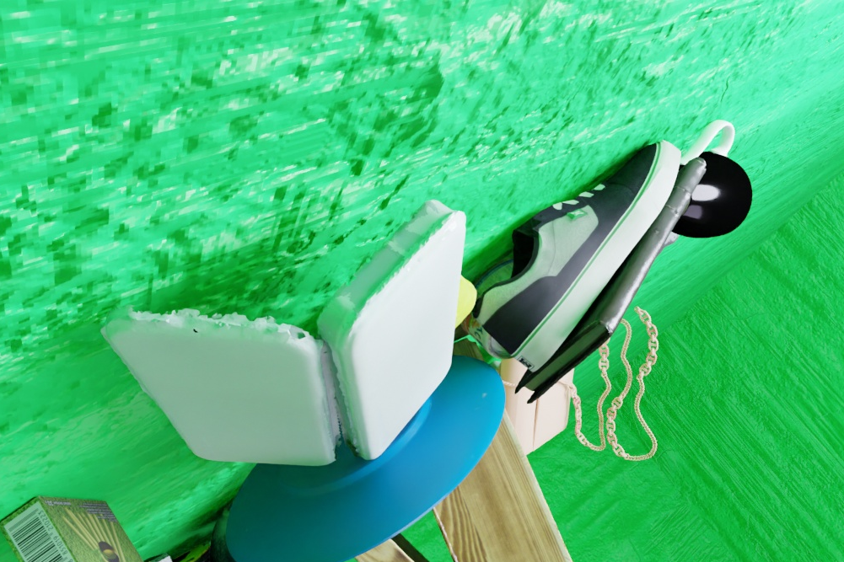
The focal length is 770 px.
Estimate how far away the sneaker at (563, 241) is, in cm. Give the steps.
Edges: (662, 141), (500, 358)
Real size across the view ≈ 21.7 cm
Size in pixels = √((662 - 500)² + (358 - 141)²) = 271 px
Depth = focal length · real size / size in pixels = 770 · 21.7 / 271 = 61.7 cm
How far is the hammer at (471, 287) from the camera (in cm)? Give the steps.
Edges: (453, 338), (676, 236)
Real size across the view ≈ 25.3 cm
Size in pixels = √((676 - 453)² + (338 - 236)²) = 245 px
Depth = focal length · real size / size in pixels = 770 · 25.3 / 245 = 79.5 cm
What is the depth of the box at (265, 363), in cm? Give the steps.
Edges: (109, 343), (464, 215)
Real size across the view ≈ 20.5 cm
Size in pixels = √((464 - 109)² + (343 - 215)²) = 377 px
Depth = focal length · real size / size in pixels = 770 · 20.5 / 377 = 41.9 cm
